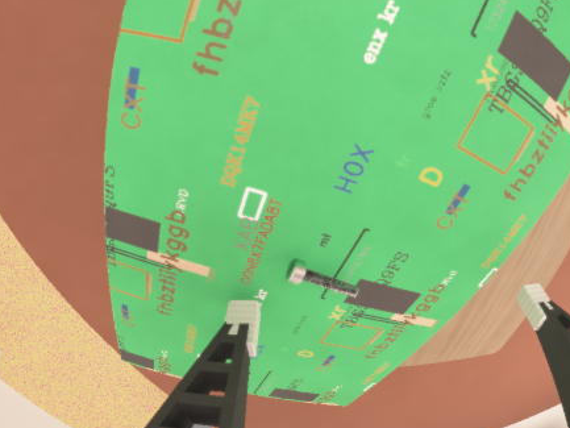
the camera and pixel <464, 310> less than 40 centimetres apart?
Yes
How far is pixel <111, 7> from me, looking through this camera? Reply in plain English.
About 11.7 centimetres.
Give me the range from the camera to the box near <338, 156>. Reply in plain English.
The box near <338, 156> sits about 7.8 centimetres away.
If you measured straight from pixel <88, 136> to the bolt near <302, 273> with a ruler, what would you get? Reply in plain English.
About 15.2 centimetres apart.
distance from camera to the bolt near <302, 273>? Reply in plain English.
Roughly 9.2 centimetres.
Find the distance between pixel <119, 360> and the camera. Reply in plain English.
I'd estimate 156.4 centimetres.
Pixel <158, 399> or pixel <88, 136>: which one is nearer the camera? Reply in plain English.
Pixel <88, 136> is the nearer one.
